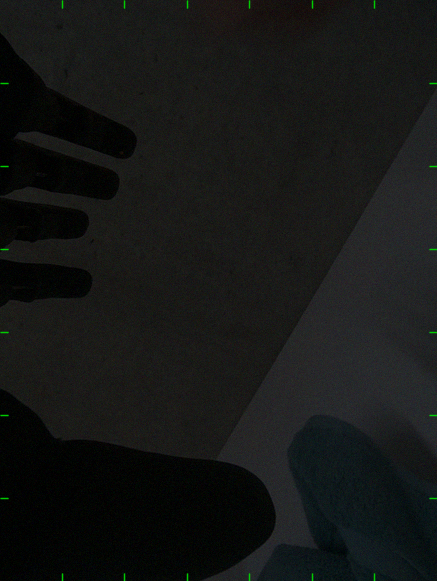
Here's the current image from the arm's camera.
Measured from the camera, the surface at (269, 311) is 73.2 cm away.
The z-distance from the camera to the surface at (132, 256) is 67.9 cm.
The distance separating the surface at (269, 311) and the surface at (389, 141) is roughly 38.0 cm.
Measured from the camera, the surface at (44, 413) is 75.6 cm away.
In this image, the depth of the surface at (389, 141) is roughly 65.8 cm.
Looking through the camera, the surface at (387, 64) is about 62.3 cm away.
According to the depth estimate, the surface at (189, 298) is 71.1 cm from the camera.
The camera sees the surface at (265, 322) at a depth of 73.7 cm.
